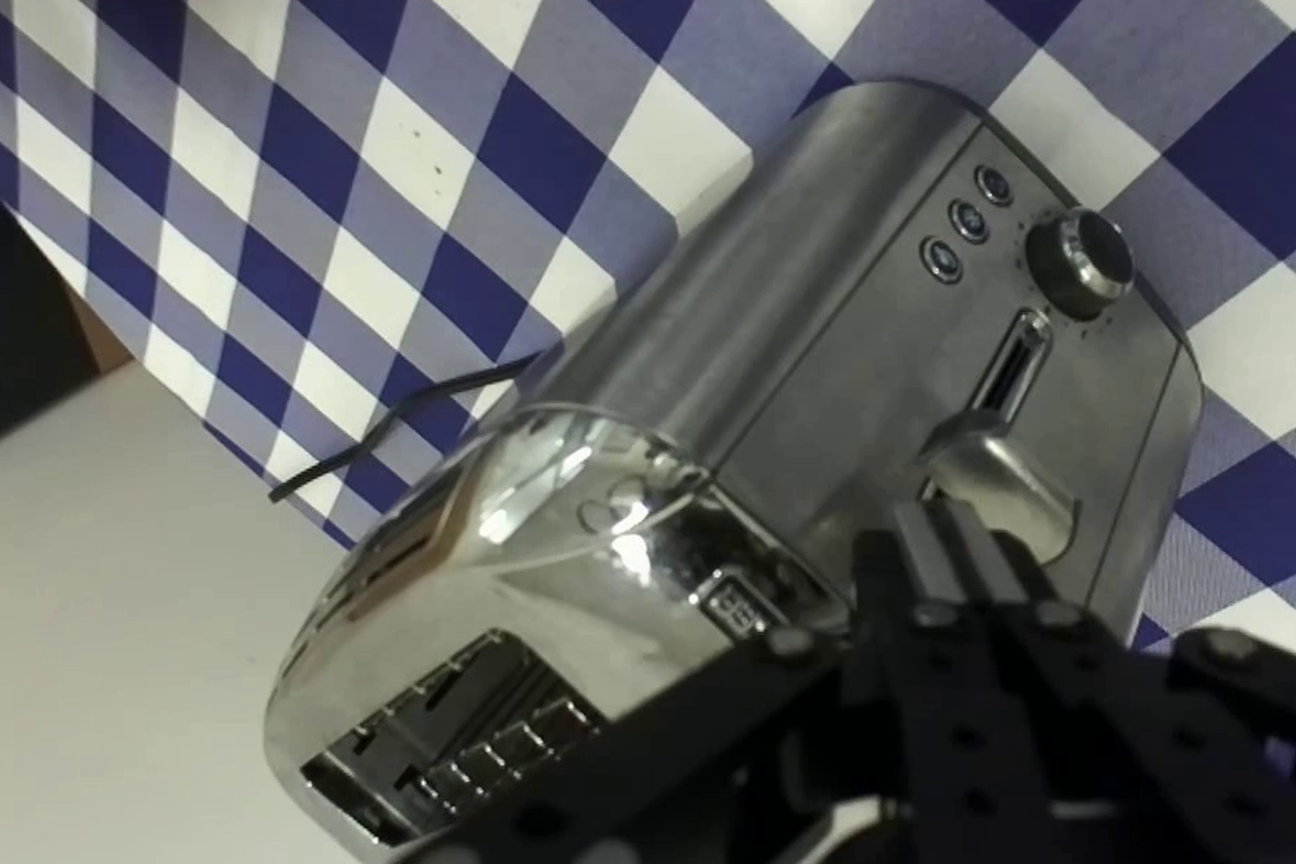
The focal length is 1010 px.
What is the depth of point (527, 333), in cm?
43.5
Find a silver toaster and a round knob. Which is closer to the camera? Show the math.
Silver toaster: at (812, 331), depth ≈ 21.3 cm
Round knob: at (1081, 262), depth ≈ 25.7 cm
Depths: 21.3 < 25.7
Closer: silver toaster
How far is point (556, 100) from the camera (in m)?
0.359
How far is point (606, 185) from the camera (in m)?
0.371
